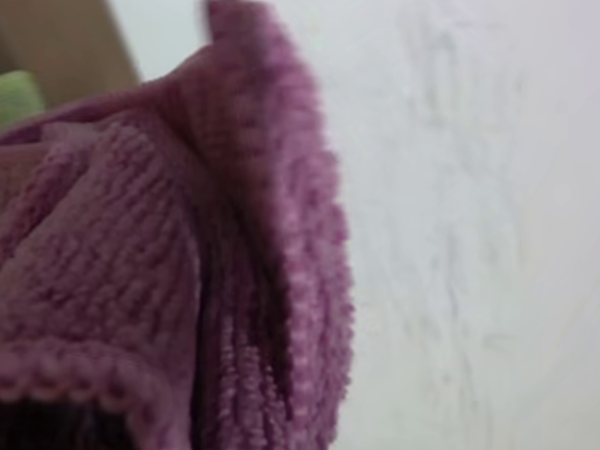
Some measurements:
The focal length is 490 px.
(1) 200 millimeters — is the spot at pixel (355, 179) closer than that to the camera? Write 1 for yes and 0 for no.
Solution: 0
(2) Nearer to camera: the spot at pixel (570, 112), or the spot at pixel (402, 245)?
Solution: The spot at pixel (570, 112)
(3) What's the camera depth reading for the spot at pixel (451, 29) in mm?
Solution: ~259 millimeters
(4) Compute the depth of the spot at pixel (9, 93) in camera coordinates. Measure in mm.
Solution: ~154 millimeters
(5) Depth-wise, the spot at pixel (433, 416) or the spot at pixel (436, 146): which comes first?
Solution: The spot at pixel (436, 146)
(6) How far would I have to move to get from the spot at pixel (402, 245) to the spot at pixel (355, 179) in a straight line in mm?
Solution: ~56 millimeters
